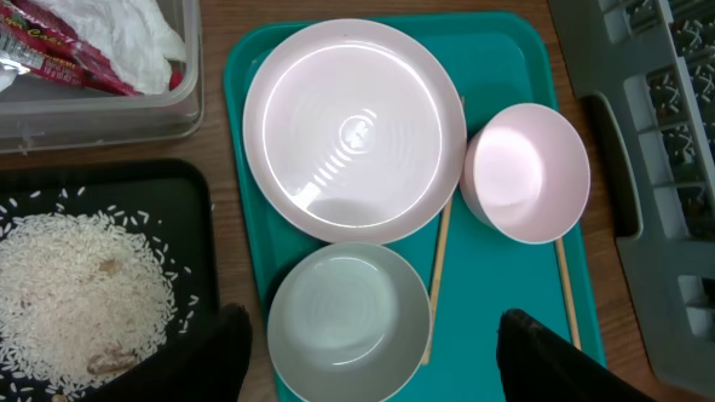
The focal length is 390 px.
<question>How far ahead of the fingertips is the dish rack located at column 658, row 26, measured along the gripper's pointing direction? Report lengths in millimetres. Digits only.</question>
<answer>284</answer>
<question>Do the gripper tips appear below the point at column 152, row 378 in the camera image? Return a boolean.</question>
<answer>false</answer>
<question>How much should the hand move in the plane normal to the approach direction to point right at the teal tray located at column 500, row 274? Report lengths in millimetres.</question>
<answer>right 117 / down 167</answer>
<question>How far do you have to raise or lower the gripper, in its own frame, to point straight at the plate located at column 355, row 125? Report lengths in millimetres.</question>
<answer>down 30</answer>
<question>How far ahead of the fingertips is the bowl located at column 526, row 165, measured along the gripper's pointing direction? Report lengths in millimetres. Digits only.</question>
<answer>279</answer>
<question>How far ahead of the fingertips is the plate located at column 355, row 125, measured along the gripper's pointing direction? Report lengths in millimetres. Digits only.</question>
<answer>253</answer>
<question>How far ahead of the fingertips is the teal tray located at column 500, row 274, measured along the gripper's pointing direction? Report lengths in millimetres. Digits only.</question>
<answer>225</answer>
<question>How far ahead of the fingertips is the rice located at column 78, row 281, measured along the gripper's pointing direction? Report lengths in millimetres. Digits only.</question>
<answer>139</answer>
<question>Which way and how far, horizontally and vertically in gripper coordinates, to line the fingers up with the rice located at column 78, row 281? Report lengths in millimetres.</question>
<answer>left 204 / down 105</answer>
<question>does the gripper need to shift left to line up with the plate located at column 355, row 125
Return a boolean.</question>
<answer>true</answer>
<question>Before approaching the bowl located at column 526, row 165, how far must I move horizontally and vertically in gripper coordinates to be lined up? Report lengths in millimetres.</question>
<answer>right 145 / down 78</answer>
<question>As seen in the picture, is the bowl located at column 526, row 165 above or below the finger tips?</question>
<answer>above</answer>
